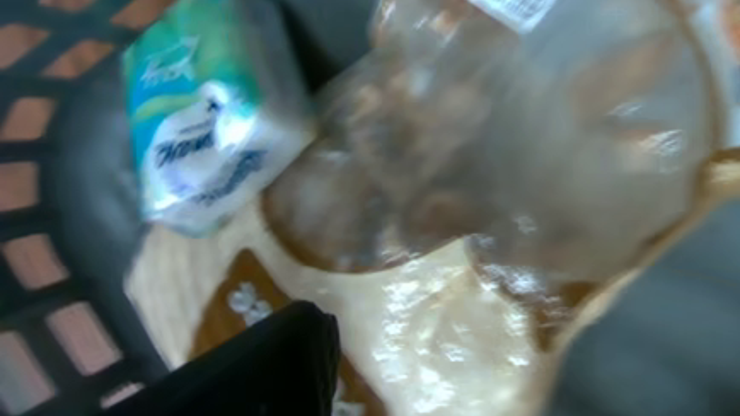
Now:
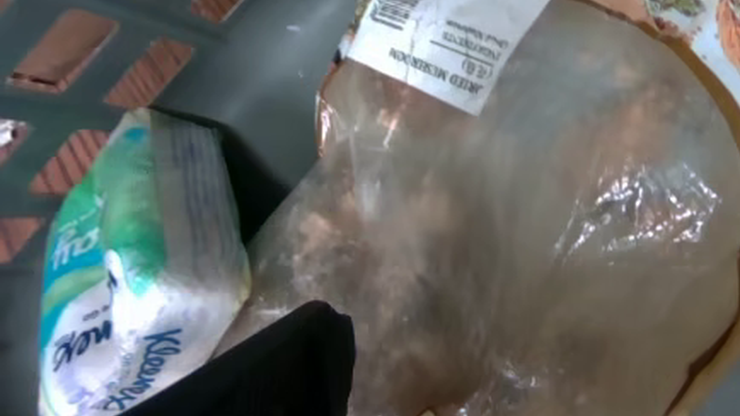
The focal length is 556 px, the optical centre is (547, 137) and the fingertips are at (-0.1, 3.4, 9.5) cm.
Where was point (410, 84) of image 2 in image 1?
[469, 1]
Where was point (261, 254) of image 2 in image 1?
[323, 110]
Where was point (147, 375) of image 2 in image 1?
[231, 183]
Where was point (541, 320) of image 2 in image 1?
[548, 191]
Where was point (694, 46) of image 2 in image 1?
[691, 19]
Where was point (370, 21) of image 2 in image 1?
out of view
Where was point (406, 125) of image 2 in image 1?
[461, 32]
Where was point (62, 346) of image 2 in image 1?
[162, 150]
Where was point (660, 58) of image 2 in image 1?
[664, 22]
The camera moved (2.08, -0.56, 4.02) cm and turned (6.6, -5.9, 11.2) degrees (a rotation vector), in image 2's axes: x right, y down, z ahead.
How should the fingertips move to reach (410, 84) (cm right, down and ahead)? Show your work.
Same point in image 1: (469, 1)
Lens distortion: small
Without the rotation = (469, 1) rotated by (-6.6, 5.9, -11.2) degrees = (509, 80)
Parallax in x = 509 − 410 = 99 px
Pixels from centre = 509 − 547 = -38 px
Depth = (focal length × move right − pixels from centre × move ahead) ÷ parallax = (556 × 2.08 − (-38) × 4.02) ÷ 99 = (1156.48 − (-152.76)) ÷ 99 = 1309.24 ÷ 99 = 13.2 cm
Right of the camera = (x − centre x) × depth ÷ focal length = (410 − 547) × 13.2 ÷ 556 = -3.3 cm
Down from the camera = (y − centre y) × depth ÷ focal length = (84 − 137) × 13.2 ÷ 556 = -1.3 cm
Offset = (right, down, depth) − fingertips = (-3.3, -1.3, 13.2) − (-0.1, 3.4, 9.5) = (-3.2, -4.7, 3.7) cm
Is that point where the fingertips would close? no
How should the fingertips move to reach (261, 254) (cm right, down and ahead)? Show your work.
Same point in image 1: (323, 110)
Lens distortion: small
Without the rotation = (323, 110) rotated by (-6.6, 5.9, -11.2) degrees = (391, 211)
Parallax in x = 391 − 261 = 130 px
Pixels from centre = 391 − 547 = -156 px
Depth = (focal length × move right − pixels from centre × move ahead) ÷ parallax = (556 × 2.08 − (-156) × 4.02) ÷ 130 = (1156.48 − (-627.12)) ÷ 130 = 1783.6 ÷ 130 = 13.7 cm
Right of the camera = (x − centre x) × depth ÷ focal length = (261 − 547) × 13.7 ÷ 556 = -7.0 cm
Down from the camera = (y − centre y) × depth ÷ focal length = (254 − 137) × 13.7 ÷ 556 = 2.9 cm
Offset = (right, down, depth) − fingertips = (-7.0, 2.9, 13.7) − (-0.1, 3.4, 9.5) = (-6.9, -0.5, 4.2) cm
Is that point where the fingertips would close? no
